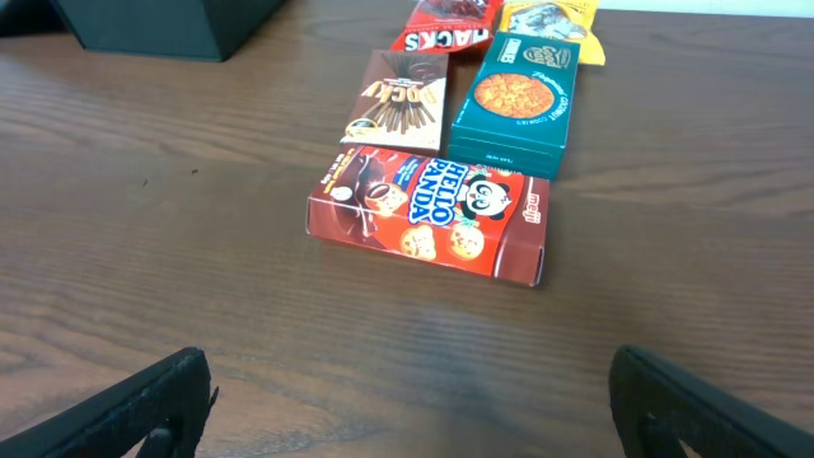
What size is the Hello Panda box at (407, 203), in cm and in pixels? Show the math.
Physical size ≈ 14.1 cm
Endpoints: (318, 184), (545, 234)
Size in pixels = sqrt((545 - 318)^2 + (234 - 184)^2) = 232 px
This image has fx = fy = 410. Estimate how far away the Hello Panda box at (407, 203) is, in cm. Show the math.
Distance = focal length * physical size / size in pixels = 410 * 14.1 / 232 = 24.9 cm
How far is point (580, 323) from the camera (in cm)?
24.1
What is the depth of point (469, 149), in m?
0.295
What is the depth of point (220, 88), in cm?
41.5
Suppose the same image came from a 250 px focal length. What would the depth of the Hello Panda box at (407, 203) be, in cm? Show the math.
Distance = focal length * physical size / size in pixels = 250 * 14.1 / 232 = 15.2 cm
